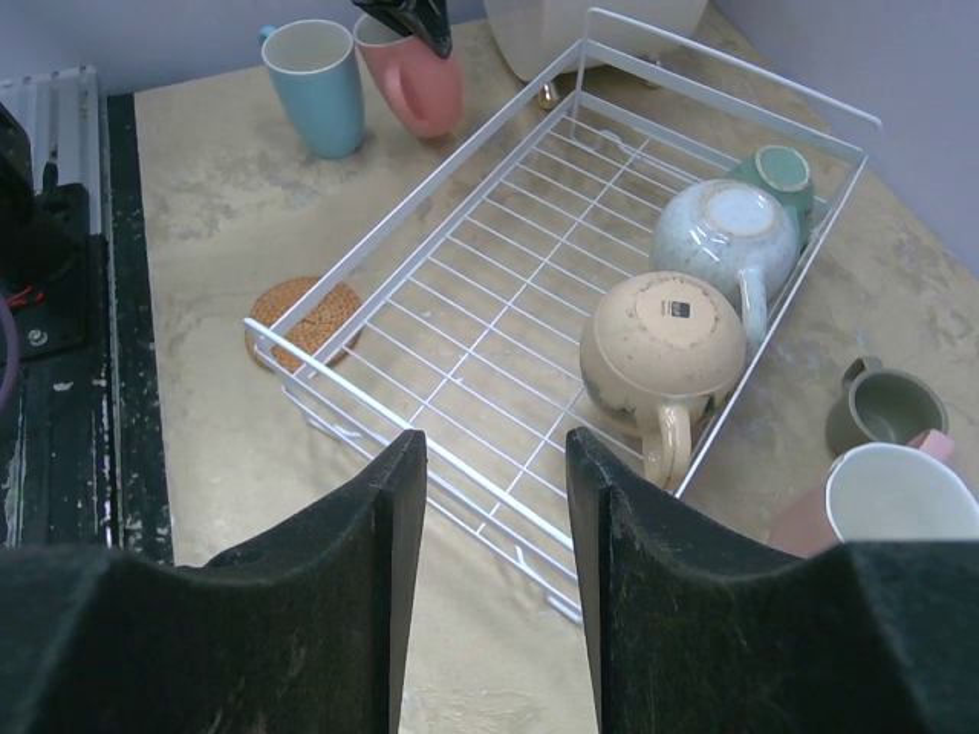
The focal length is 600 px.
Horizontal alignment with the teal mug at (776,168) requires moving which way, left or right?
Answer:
Right.
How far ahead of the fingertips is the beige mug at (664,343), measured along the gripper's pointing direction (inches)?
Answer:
About 5.8 inches.
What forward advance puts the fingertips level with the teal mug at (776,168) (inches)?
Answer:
About 12.8 inches.
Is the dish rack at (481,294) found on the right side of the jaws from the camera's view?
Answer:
No.
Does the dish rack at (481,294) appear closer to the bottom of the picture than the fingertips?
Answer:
No.
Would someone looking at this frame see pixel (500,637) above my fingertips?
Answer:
No.
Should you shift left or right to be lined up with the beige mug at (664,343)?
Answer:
Right.
